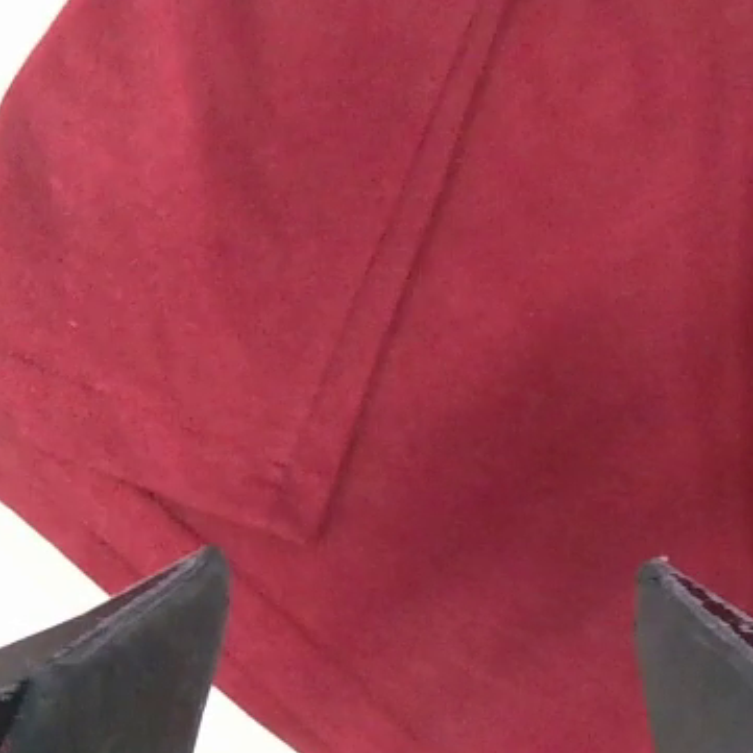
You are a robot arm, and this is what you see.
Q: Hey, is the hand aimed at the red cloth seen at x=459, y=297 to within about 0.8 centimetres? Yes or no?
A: no
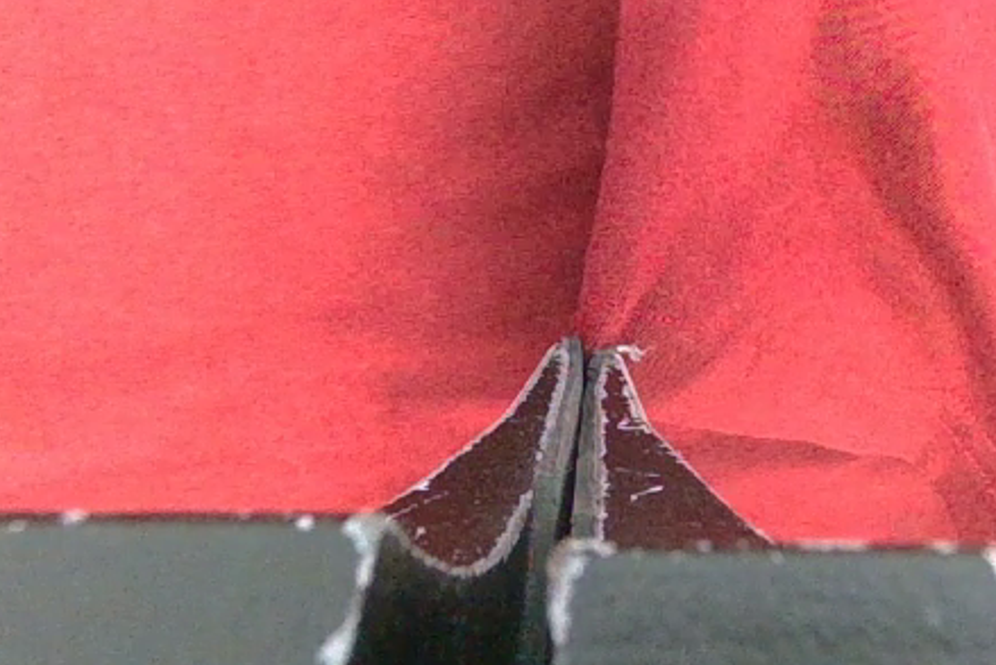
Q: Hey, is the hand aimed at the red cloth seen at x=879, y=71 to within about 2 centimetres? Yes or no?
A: no
